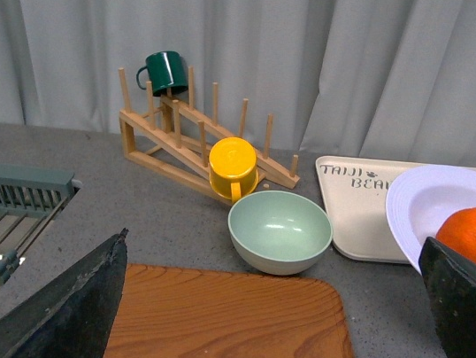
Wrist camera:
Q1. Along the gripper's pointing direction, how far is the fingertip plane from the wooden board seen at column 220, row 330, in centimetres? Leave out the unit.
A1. 17.5

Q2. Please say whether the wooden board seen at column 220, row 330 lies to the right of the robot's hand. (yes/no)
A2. no

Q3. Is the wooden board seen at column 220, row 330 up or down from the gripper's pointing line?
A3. down

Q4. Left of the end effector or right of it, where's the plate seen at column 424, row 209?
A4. right

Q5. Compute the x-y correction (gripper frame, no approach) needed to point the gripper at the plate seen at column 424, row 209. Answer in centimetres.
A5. 22.6 right, then 18.3 down

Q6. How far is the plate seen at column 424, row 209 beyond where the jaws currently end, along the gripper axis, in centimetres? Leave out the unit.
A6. 28.8

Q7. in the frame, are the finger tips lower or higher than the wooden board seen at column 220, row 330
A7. higher

